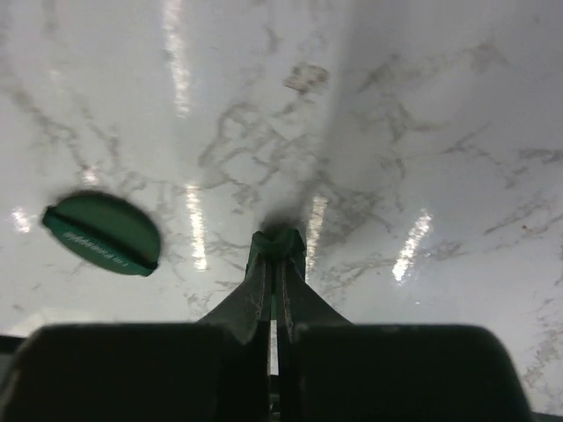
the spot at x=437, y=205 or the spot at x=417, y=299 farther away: spot at x=417, y=299
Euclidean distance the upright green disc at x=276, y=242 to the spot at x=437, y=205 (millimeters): 66
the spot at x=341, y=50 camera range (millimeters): 99
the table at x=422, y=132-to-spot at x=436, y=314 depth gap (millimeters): 71
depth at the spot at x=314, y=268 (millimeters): 168
